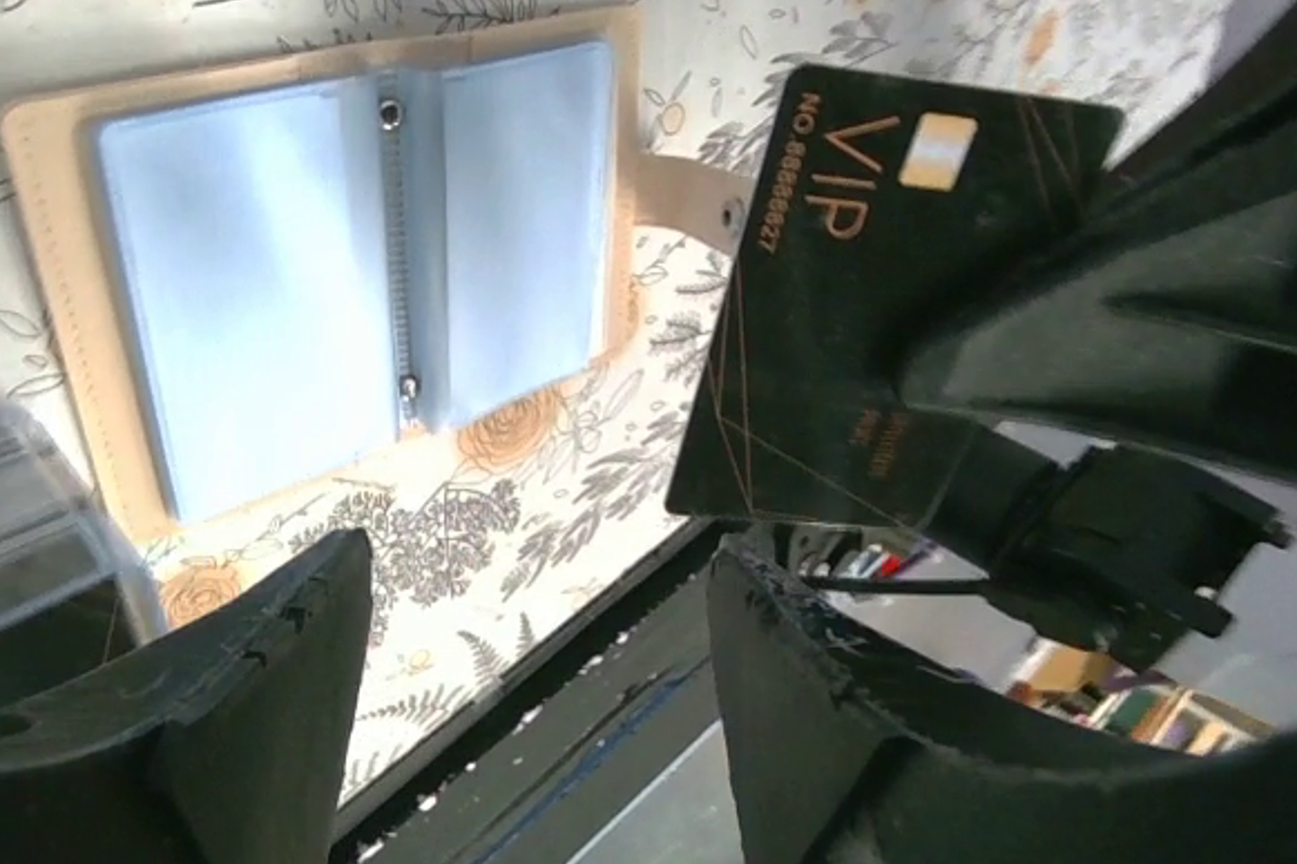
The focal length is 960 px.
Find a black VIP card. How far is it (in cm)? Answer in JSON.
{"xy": [927, 175], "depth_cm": 15.0}
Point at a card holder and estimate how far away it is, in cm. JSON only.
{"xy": [362, 231], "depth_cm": 22.0}
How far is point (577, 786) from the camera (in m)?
0.423
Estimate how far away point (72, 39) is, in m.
0.173
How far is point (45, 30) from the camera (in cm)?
16.9
